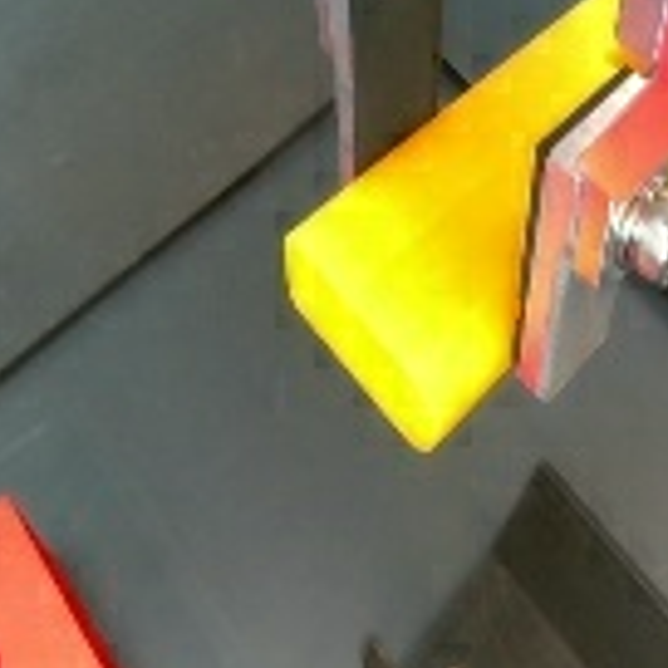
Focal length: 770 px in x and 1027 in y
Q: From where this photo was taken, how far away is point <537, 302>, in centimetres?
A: I'd estimate 12.4 centimetres.
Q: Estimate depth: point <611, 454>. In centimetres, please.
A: 35.9 centimetres or so.
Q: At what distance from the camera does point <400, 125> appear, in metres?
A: Estimated at 0.159 metres.
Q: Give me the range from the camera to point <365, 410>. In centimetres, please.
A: 37.6 centimetres, roughly.
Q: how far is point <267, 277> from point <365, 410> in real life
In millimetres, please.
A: That's roughly 79 millimetres.
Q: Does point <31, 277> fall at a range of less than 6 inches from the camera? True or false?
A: False
